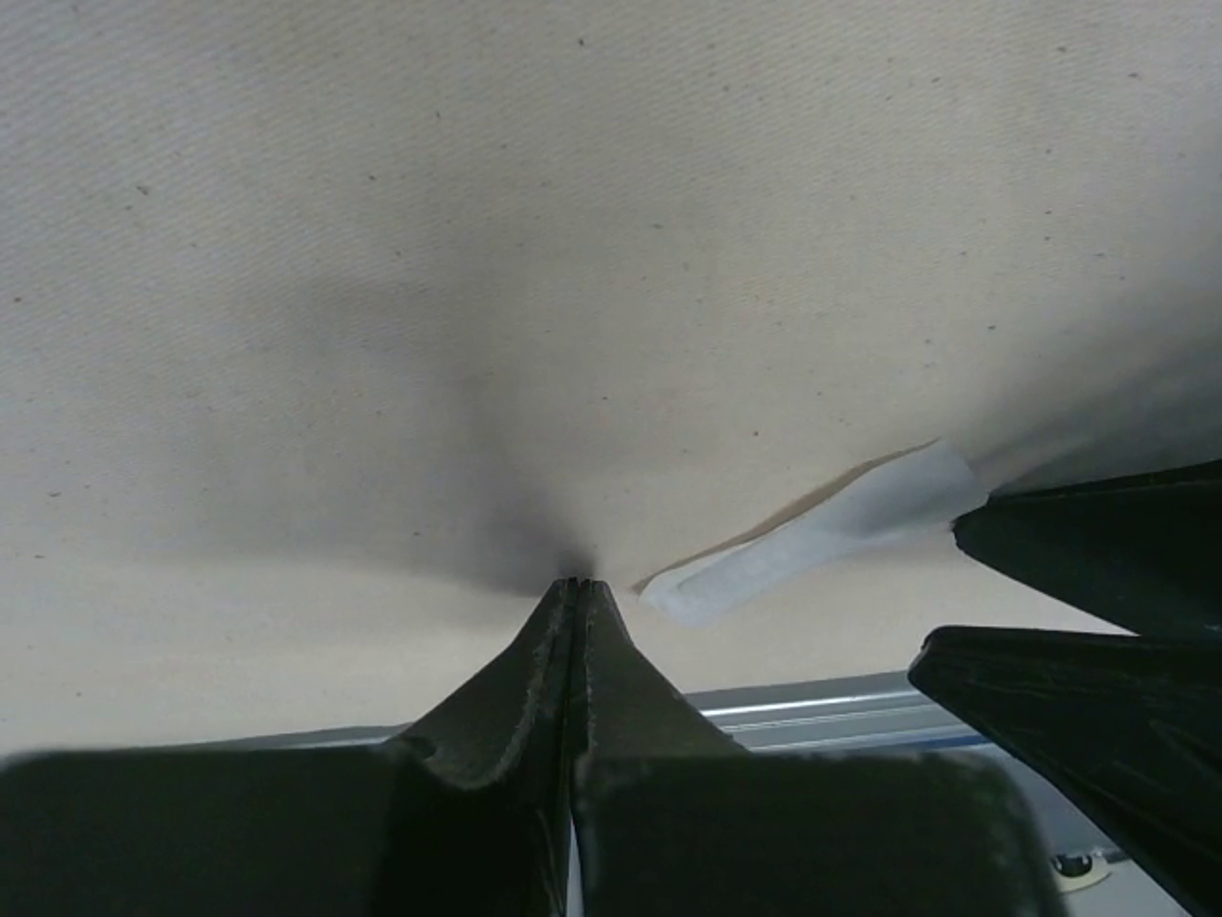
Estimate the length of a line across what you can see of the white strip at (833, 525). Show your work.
Actual span ≈ 7.1 cm
Edges: (648, 601), (970, 471)
Span in pixels = √((970 − 648)² + (601 − 471)²) = 347 px
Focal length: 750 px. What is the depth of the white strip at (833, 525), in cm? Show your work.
Depth = focal length × actual span ÷ span in pixels = 750 × 7.1 ÷ 347 = 15.3 cm
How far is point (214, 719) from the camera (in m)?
0.187
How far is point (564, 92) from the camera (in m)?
0.074
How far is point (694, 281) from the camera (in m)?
0.095
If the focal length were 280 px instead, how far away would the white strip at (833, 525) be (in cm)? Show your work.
Depth = focal length × actual span ÷ span in pixels = 280 × 7.1 ÷ 347 = 5.7 cm
